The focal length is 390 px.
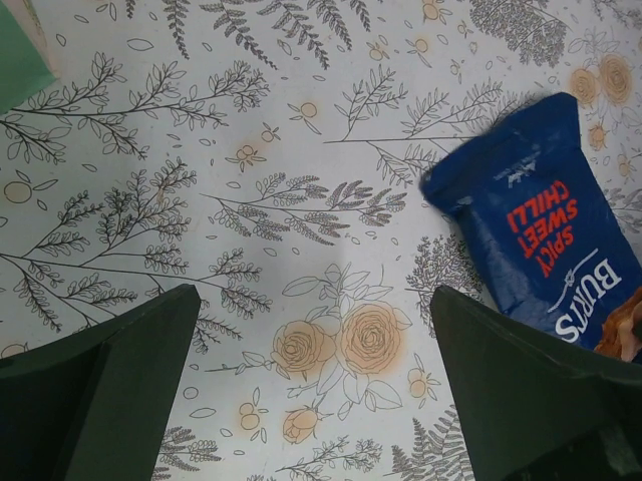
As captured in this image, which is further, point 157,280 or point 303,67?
point 303,67

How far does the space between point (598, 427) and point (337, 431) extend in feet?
0.534

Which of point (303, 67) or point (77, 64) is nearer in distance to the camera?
point (77, 64)

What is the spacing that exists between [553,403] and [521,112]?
23.1cm

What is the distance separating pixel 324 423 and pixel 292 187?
0.123 meters

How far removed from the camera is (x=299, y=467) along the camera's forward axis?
196mm

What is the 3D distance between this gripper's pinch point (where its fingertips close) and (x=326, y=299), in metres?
0.056

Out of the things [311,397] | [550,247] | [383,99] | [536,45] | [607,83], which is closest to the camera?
[311,397]

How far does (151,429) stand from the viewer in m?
0.110

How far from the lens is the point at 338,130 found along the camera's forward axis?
0.690 ft

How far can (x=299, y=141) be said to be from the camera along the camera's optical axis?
0.202 meters

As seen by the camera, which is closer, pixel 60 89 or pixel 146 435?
pixel 146 435

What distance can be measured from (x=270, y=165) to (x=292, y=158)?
0.041 ft

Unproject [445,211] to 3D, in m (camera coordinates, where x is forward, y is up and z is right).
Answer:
(0.229, 0.020, 0.072)

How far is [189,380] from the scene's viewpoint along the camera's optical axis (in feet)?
0.582

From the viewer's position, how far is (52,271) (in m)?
0.158

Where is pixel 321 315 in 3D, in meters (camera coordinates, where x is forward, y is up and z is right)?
(0.203, -0.036, -0.001)

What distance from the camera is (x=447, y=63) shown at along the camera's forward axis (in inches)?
9.47

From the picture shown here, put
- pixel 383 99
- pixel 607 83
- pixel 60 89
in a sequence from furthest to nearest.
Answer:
pixel 607 83 > pixel 383 99 > pixel 60 89

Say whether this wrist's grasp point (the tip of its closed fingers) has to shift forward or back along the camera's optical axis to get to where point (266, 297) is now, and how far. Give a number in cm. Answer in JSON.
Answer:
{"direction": "forward", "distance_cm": 4.3}

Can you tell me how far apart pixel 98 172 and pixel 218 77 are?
0.232 feet

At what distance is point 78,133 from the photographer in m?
0.164

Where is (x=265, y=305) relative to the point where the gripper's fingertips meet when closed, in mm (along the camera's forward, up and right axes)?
(43, -11, -25)

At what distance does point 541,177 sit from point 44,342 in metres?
0.277

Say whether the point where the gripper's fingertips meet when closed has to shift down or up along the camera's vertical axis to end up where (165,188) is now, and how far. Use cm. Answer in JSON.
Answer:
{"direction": "up", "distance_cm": 4.5}

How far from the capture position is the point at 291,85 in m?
0.201

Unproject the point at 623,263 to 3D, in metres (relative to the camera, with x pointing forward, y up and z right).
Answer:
(0.269, -0.012, 0.210)
